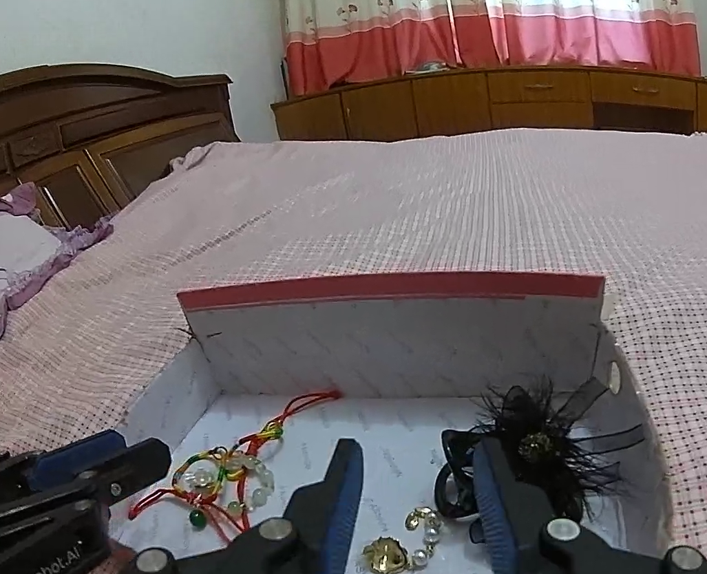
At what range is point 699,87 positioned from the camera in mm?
1455

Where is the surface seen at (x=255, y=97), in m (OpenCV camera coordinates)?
(-0.537, -1.005, 2.036)

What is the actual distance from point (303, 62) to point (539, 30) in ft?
4.390

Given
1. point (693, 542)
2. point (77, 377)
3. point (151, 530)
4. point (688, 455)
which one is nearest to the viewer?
point (693, 542)

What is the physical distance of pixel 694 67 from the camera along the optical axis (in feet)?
5.056

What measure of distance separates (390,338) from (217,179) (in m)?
0.903

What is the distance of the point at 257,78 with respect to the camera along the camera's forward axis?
6.696ft

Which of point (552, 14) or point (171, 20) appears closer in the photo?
point (171, 20)

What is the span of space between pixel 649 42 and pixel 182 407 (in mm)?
2754

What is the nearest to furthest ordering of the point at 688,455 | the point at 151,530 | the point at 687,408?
1. the point at 688,455
2. the point at 687,408
3. the point at 151,530

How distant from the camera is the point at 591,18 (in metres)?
1.792

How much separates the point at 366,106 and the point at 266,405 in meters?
2.059

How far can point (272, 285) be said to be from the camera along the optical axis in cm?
25.4

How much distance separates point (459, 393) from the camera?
24.9cm

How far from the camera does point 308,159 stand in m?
1.071

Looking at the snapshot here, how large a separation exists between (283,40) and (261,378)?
251.1cm

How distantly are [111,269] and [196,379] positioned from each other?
47.4cm

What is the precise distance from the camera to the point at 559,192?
0.546 meters

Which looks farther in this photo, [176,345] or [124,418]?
[176,345]

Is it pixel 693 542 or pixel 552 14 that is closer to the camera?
pixel 693 542

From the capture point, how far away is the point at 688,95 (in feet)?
4.947

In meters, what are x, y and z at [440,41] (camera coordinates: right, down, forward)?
(0.418, -1.371, 2.012)

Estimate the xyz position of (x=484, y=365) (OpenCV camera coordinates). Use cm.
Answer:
(7.6, 4.5, 23.3)
